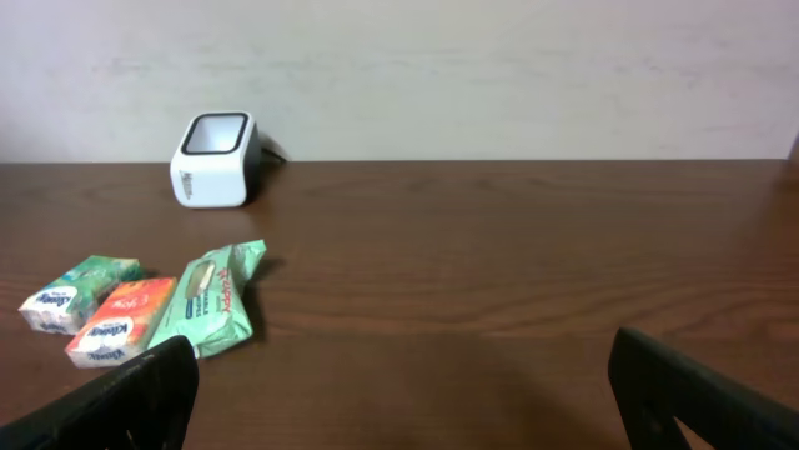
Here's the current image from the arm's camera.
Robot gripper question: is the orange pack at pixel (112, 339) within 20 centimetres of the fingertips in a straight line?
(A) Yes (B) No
(B) No
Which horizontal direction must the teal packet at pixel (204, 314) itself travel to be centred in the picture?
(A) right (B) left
(A) right
